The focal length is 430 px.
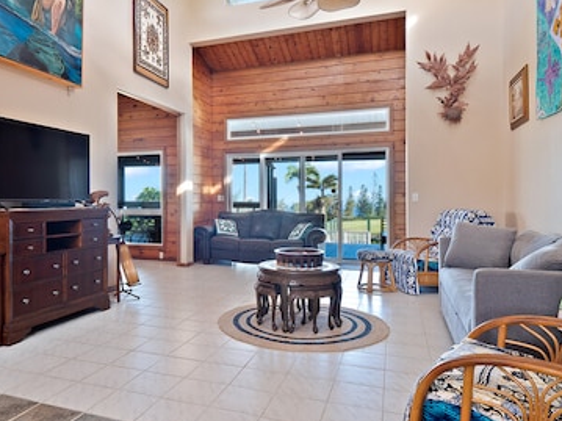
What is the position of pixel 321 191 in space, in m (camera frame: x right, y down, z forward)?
(0.73, -0.34, 8.23)

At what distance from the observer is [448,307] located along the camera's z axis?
3.77 meters

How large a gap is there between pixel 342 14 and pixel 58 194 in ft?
16.2

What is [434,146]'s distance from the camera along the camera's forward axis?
6.50 meters

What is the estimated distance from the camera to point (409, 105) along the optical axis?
6.64 metres

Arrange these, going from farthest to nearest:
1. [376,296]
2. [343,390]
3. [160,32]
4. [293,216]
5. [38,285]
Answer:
[293,216] > [160,32] > [376,296] > [38,285] > [343,390]

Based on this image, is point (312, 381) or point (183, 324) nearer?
point (312, 381)

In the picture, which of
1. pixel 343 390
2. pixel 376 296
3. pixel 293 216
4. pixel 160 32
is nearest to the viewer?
pixel 343 390

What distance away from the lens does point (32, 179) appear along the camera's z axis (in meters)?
3.70

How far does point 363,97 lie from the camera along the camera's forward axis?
7959mm

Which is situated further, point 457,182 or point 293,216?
point 293,216

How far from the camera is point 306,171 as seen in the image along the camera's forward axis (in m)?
8.33

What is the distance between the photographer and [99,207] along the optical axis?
4.29 metres

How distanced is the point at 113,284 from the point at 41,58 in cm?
272

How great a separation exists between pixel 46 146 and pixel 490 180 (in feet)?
18.6

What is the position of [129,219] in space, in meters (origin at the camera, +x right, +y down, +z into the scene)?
(-3.06, 0.20, 8.29)

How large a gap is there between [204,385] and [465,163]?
5199mm

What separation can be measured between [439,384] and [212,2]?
7.27 metres

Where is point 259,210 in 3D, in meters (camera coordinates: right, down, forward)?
(-0.45, 0.01, 8.07)

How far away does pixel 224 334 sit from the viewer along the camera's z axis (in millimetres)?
3618

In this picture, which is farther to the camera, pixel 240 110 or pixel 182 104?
pixel 240 110

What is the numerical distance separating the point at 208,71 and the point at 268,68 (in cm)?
123

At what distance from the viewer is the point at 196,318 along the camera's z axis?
410 cm
